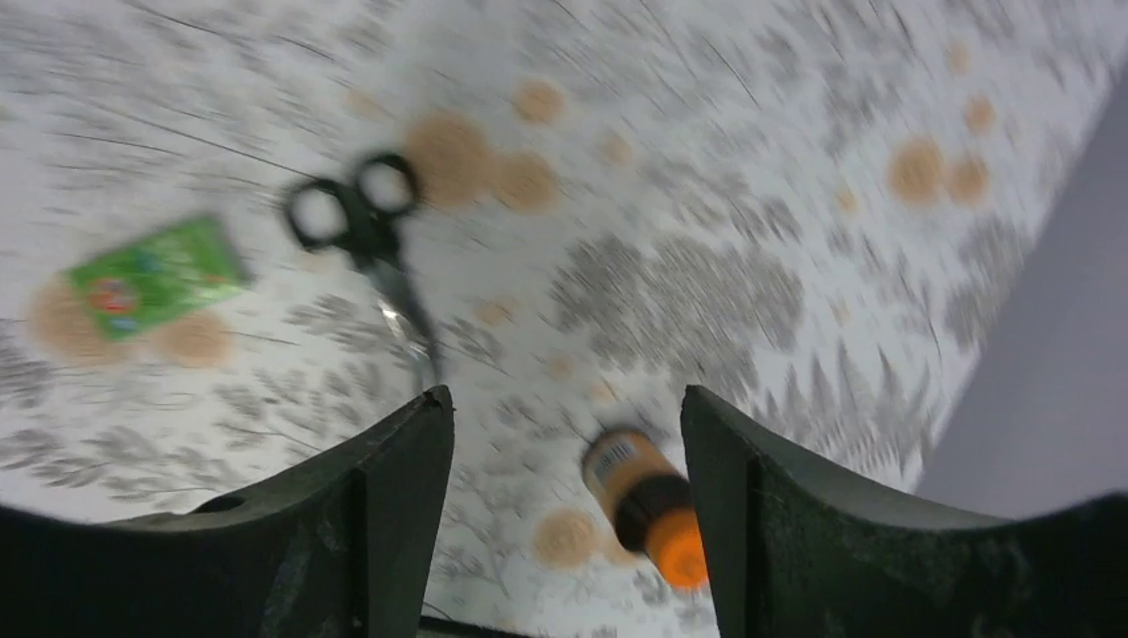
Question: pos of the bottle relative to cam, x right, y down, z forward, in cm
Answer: (3.2, 7.9, 26.3)

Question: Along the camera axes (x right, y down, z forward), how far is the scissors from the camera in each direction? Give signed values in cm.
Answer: (-9.2, -3.8, 27.4)

